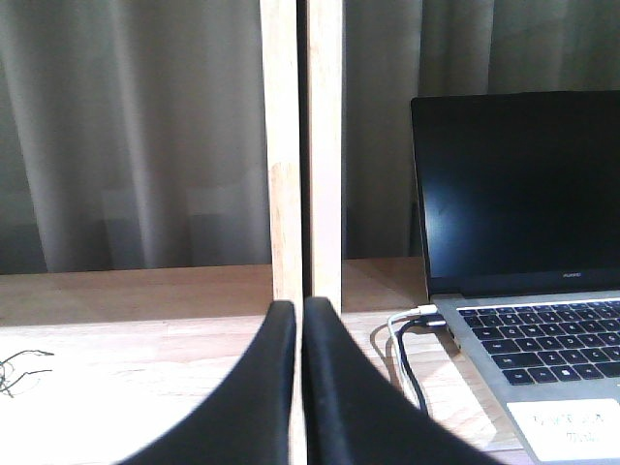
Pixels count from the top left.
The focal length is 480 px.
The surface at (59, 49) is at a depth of fifty-eight centimetres.
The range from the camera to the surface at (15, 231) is sixty-four centimetres.
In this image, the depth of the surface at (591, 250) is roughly fifty-one centimetres.
